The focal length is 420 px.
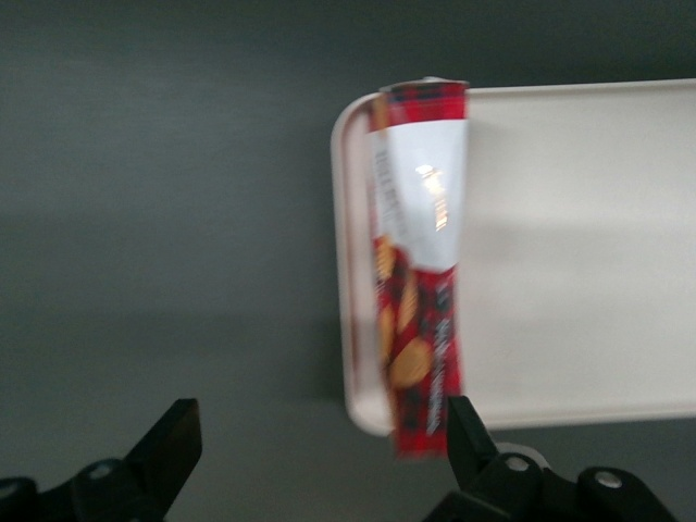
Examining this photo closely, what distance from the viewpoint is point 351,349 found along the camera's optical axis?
33.3 cm

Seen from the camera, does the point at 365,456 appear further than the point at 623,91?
Yes

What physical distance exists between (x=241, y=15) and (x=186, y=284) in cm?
19.2

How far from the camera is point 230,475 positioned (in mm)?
351

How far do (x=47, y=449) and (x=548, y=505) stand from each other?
0.39 metres

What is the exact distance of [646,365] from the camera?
0.34 meters

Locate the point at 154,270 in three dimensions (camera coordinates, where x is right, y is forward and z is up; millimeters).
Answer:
(-144, 310, -3)

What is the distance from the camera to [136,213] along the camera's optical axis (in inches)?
11.81

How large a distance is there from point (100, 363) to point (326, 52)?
28.6 cm

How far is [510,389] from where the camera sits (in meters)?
0.34

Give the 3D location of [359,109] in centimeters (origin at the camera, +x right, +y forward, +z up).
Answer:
(0.6, 29.6, 11.1)

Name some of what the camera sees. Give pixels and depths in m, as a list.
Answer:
- box [419,272]: 0.238 m
- tray [575,249]: 0.320 m

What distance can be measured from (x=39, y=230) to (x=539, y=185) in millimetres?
362

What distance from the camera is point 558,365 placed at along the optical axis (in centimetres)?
34.0

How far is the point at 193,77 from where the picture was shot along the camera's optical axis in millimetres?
289

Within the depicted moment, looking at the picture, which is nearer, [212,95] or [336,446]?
[212,95]

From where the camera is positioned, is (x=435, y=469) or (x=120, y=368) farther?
(x=435, y=469)

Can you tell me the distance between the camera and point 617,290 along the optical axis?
1.077 ft
